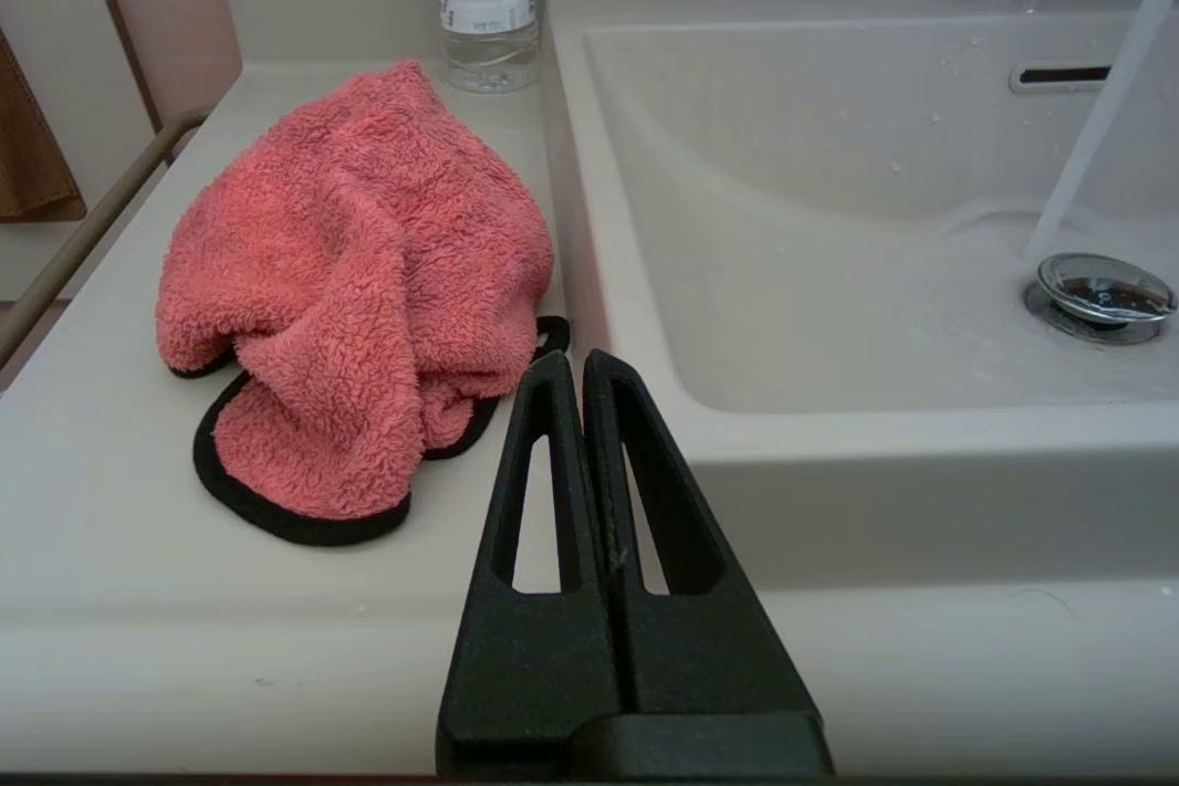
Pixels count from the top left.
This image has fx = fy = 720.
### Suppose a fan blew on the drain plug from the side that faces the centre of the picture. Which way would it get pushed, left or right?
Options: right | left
right

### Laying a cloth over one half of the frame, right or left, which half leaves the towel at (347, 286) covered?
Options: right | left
left

